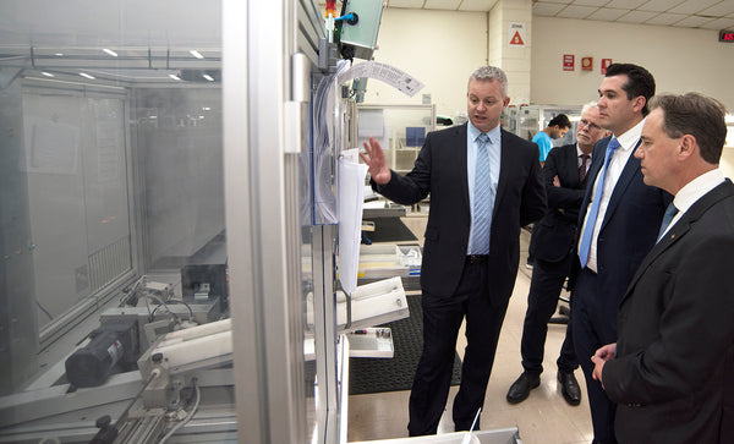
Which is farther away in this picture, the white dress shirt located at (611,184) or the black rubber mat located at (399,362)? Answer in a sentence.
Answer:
When the white dress shirt located at (611,184) and the black rubber mat located at (399,362) are compared by camera distance, the farther is the black rubber mat.
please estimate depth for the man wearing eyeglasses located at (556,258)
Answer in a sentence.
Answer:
From the viewpoint of this photo, the man wearing eyeglasses located at (556,258) is 258 cm away.
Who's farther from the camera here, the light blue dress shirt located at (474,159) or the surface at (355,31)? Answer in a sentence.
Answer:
Checking the light blue dress shirt located at (474,159) against the surface at (355,31), the farther from the camera turns out to be the light blue dress shirt located at (474,159).
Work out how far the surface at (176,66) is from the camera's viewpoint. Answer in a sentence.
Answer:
Along the camera's viewing axis, the surface at (176,66) is 98 cm out.
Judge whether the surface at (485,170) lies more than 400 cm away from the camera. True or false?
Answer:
False
